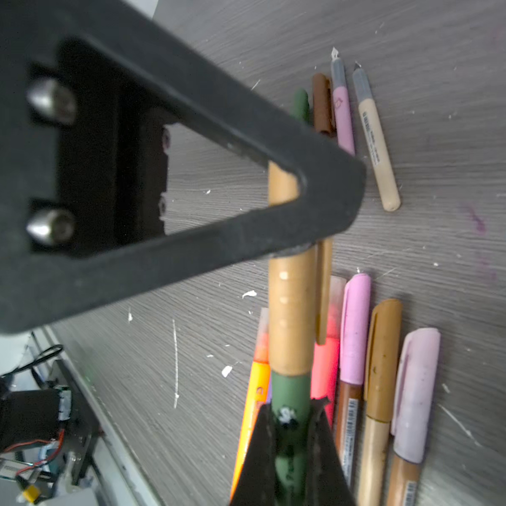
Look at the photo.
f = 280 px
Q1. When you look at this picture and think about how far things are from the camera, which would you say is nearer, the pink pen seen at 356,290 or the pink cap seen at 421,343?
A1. pink cap

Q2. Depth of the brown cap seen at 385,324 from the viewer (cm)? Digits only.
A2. 15.2

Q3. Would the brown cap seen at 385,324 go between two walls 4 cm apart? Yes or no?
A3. Yes.

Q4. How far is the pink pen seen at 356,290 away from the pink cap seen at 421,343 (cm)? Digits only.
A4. 4.4

